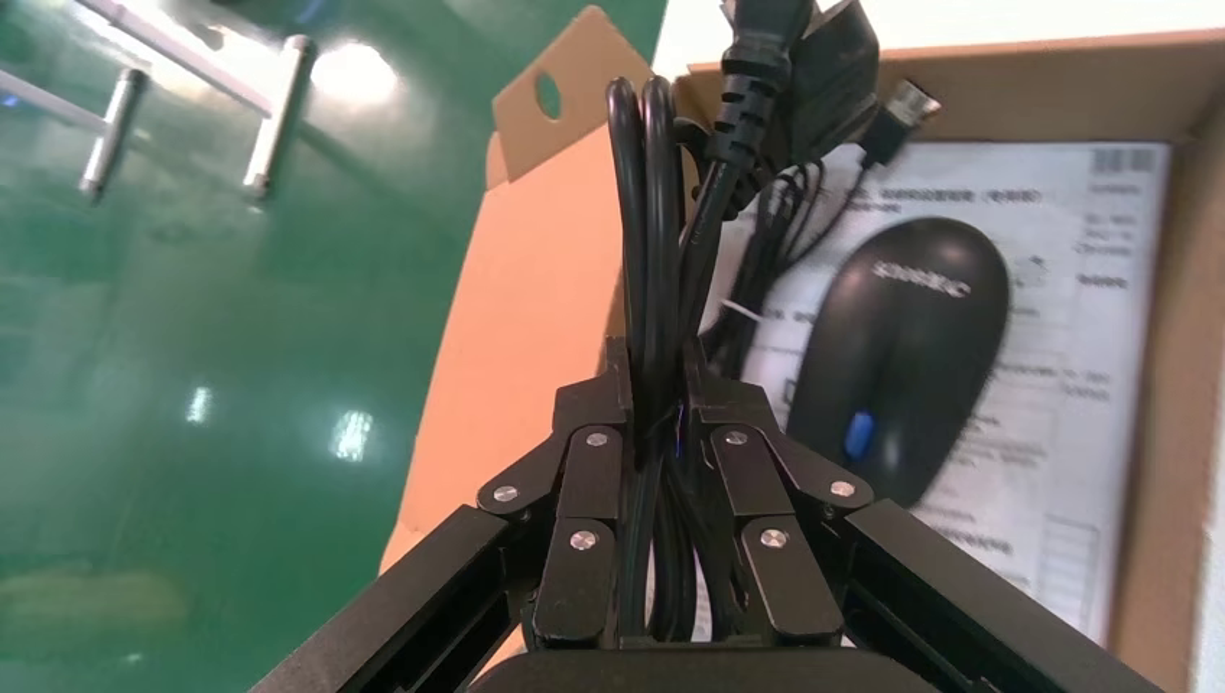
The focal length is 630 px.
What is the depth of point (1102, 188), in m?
0.219
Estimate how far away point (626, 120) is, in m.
0.143
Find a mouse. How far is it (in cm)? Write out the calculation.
Location: (912, 340)
Opposite edges: (819, 313), (982, 387)
Apparent size = √((982 - 819)² + (387 - 313)²) = 179 px
Actual size ≈ 6.0 cm
Distance = focal length · actual size / apparent size = 630 · 6.0 / 179 = 21.1 cm
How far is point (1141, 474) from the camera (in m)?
0.192
